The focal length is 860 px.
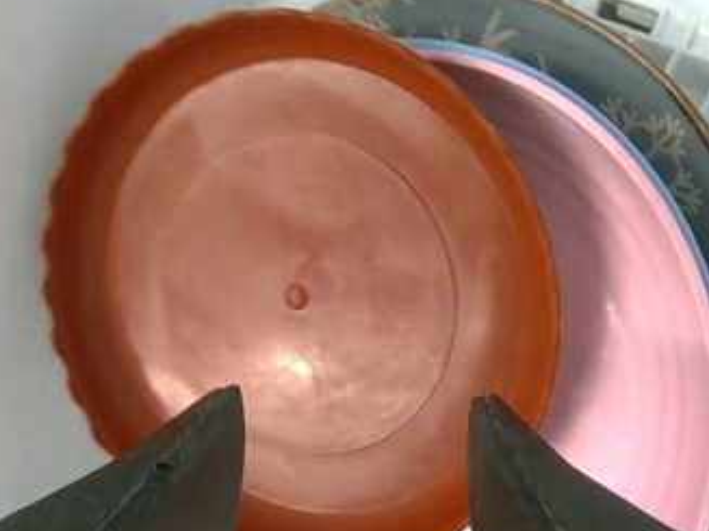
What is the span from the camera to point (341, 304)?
0.269 metres

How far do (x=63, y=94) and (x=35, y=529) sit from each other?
0.233 metres

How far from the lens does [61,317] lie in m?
0.293

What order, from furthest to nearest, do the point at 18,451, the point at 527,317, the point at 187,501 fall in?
the point at 18,451 > the point at 527,317 > the point at 187,501

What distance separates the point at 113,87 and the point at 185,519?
190mm

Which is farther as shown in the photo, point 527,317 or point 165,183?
point 165,183

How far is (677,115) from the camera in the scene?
0.222m

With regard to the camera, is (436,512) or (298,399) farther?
(298,399)

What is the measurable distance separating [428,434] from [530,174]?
8.3cm

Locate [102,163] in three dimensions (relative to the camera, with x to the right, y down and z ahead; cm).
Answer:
(-8.2, -3.3, 28.3)

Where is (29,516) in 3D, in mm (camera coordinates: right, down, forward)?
(-35, 27, 90)

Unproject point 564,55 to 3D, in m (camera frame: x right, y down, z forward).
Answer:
(0.058, -0.058, 0.236)

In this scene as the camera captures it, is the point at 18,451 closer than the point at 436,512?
No

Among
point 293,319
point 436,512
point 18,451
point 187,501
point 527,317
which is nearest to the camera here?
point 187,501

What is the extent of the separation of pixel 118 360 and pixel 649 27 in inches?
8.08

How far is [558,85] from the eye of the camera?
223 millimetres

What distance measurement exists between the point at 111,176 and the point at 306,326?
0.082m

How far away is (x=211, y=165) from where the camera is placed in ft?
0.906

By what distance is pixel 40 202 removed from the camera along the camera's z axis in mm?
305

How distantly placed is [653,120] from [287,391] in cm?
14.3

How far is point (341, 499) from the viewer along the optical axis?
27.3cm

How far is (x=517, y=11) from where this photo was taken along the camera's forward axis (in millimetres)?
243

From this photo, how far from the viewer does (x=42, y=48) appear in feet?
0.917
